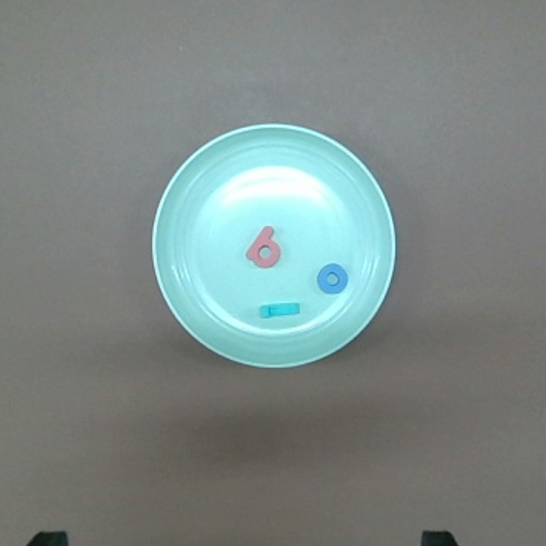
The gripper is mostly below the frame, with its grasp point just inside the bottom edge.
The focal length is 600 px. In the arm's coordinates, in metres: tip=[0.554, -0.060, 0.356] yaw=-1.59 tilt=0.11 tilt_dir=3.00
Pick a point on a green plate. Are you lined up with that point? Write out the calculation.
Green plate: pixel (220, 220)
Going straight down, the gripper lands at: (278, 309)
Offset right in the image: about -0.046 m
Offset up in the image: about 0.075 m
Image right, in the arm's axes = (cos(yaw), sin(yaw)) = (cos(-1.59), sin(-1.59)) = (-0.019, -1.000)
Image up, in the arm's axes = (-sin(yaw), cos(yaw)) = (1.000, -0.019)
Move = offset right * image right + offset up * image up = -0.046 * (-0.019, -1.000) + 0.075 * (1.000, -0.019) = (0.076, 0.045) m
Target = tip + move = (0.554, -0.060) + (0.076, 0.045) = (0.630, -0.015) m
Length of the move = sqrt(0.076^2 + 0.045^2) = 0.088 m
Lined up (within 0.02 m)? 0.088 >= 0.02, so no
